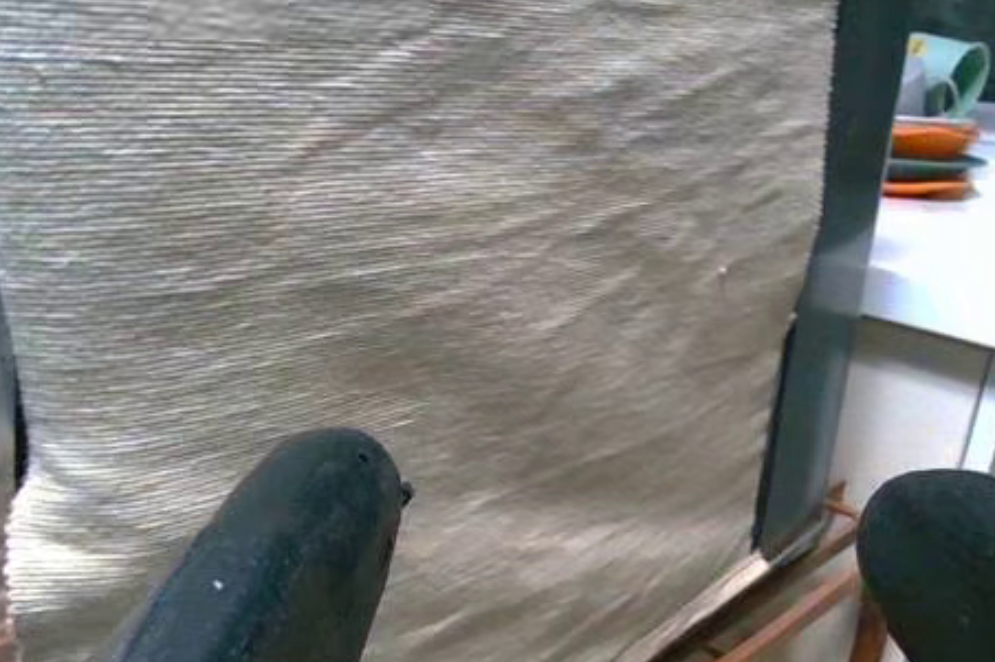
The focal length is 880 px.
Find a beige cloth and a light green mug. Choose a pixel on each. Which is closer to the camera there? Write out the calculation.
Beige cloth: pixel (450, 179), depth ≈ 24.0 cm
Light green mug: pixel (958, 64), depth ≈ 85.7 cm
Compare the depths: 24.0 < 85.7
Closer to the camera: beige cloth
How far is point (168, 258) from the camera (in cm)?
19.8
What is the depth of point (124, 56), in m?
0.18
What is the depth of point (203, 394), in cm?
21.2
